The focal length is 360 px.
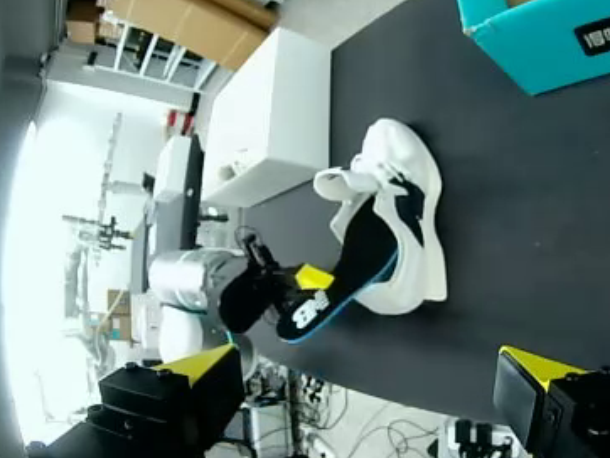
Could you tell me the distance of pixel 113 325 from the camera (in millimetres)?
3766

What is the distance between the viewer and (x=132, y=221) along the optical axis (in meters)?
4.317

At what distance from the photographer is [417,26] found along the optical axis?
0.532 metres

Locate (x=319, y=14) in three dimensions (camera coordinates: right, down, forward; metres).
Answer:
(0.045, -1.692, 2.465)

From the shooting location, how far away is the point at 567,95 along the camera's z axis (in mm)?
312

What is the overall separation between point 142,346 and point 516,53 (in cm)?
426.5

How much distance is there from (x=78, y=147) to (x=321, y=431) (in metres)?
4.651

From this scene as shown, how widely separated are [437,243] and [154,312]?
3.725 meters

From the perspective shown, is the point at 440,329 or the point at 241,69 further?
the point at 241,69

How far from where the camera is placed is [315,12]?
2.521 meters

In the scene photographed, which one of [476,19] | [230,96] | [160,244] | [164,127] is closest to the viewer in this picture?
[476,19]

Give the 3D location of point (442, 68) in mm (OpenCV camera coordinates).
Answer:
(202, -250, 479)

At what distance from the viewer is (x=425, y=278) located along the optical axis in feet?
1.434

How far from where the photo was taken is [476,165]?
0.419m

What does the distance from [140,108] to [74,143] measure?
45.86 inches

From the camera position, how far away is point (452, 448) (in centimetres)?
100.3

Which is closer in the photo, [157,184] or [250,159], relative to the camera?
[250,159]

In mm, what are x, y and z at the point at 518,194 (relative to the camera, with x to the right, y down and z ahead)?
(249, -42, 366)

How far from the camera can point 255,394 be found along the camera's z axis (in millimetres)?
2152

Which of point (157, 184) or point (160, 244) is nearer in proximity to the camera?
point (157, 184)

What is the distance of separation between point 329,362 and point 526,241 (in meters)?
0.424

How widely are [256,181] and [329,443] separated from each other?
166.2cm

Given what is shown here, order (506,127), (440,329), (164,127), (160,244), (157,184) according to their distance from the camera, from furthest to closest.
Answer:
(164,127) > (160,244) > (157,184) > (440,329) > (506,127)
